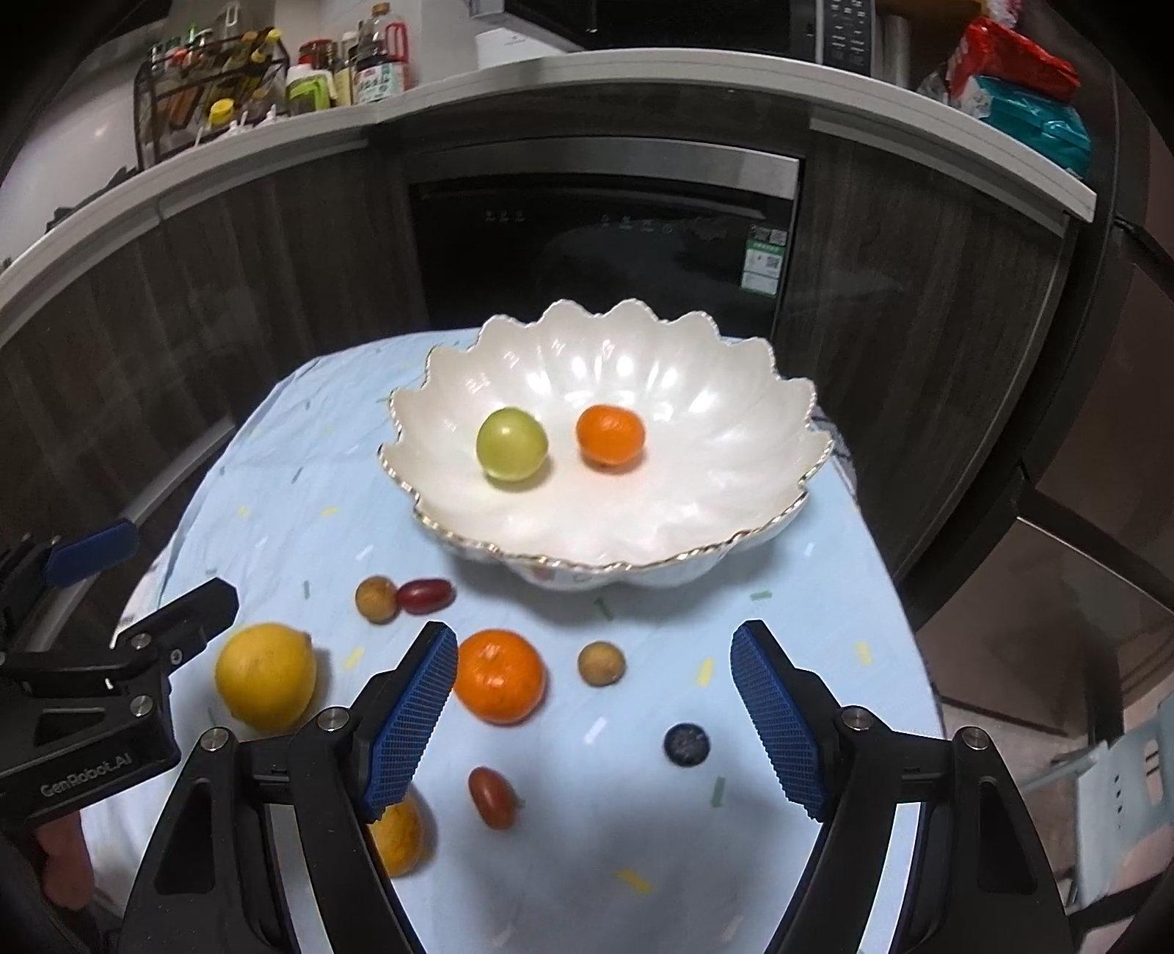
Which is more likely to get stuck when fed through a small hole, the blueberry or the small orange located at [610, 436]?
The small orange
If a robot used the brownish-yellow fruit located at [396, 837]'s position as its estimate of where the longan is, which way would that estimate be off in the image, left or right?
Left
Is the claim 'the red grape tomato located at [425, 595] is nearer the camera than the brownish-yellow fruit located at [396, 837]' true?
No
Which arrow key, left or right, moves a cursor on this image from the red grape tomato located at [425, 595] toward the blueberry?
Right
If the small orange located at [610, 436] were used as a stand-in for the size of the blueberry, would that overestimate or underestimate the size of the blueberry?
Overestimate
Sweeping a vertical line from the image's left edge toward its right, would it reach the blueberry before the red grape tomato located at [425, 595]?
No
